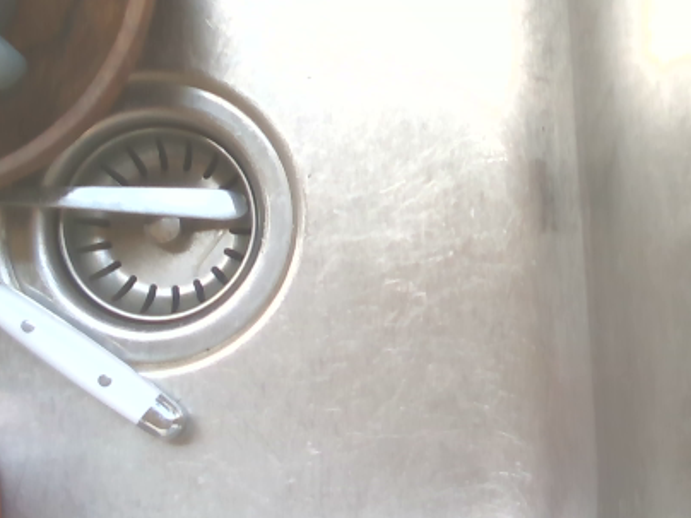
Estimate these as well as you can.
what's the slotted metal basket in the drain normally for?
Catching food scraps while water drains.
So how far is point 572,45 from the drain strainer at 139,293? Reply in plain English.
Somewhere around 204 mm.
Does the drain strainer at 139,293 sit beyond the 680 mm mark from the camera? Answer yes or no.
no
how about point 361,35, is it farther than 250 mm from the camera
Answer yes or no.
yes
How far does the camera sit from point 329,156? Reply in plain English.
Its depth is about 426 mm.
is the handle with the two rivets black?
No, it's white.
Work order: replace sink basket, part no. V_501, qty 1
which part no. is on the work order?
V_501
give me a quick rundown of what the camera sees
A scratched stainless steel sink seen from above, with a slotted basket in the drain. A white riveted handle and a flat metal utensil end lie at the left, and part of a round brown wooden item is in the top left corner. The right side of the basin is empty.
